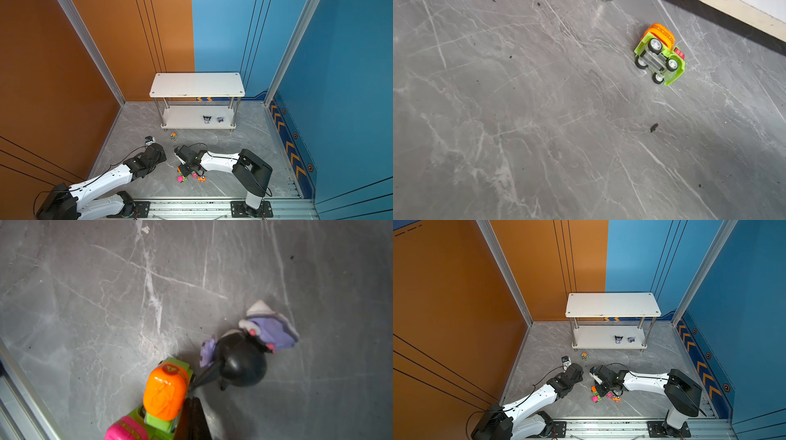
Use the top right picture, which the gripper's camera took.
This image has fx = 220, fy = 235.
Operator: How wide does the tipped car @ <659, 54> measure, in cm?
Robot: 4.8 cm
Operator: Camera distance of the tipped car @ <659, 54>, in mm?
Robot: 197 mm
